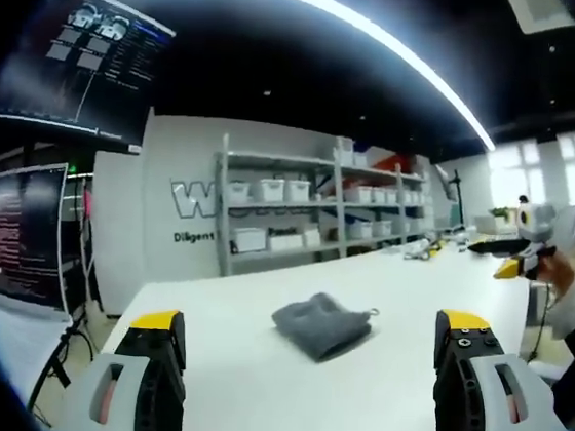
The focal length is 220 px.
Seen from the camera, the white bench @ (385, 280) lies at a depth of 0.82 metres.
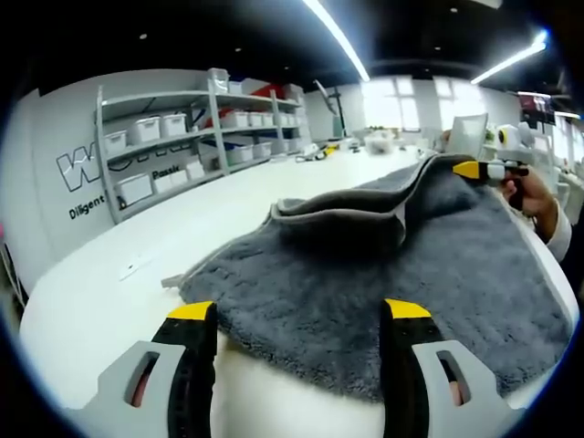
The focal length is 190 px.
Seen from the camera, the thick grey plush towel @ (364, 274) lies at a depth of 0.14 metres.
